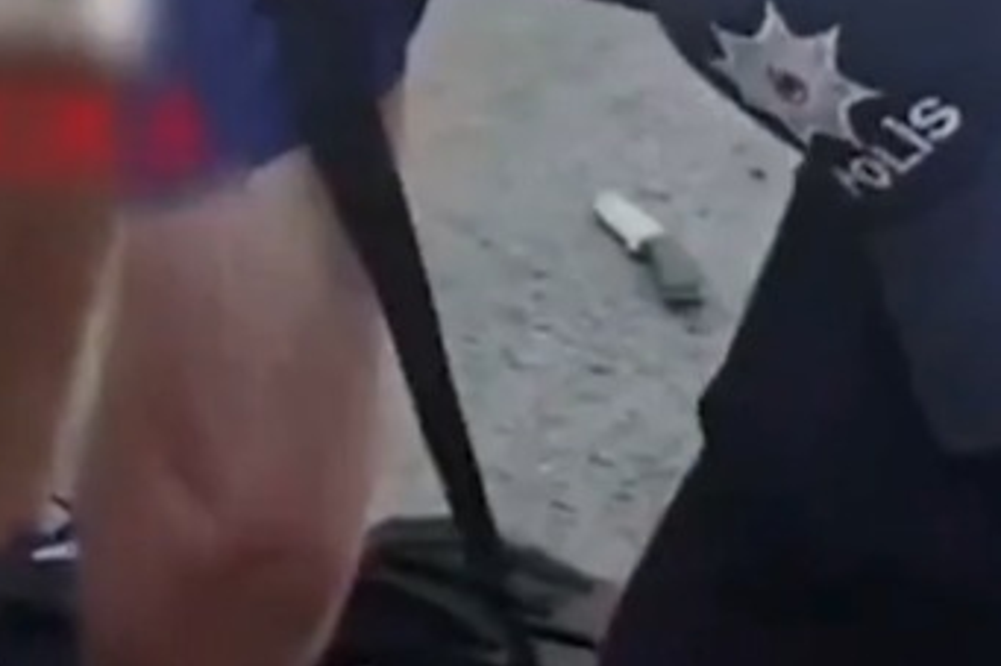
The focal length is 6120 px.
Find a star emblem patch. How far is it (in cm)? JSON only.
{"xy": [794, 80], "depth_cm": 285.4}
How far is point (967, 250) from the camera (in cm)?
287.3
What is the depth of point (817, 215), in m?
2.987
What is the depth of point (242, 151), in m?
2.857
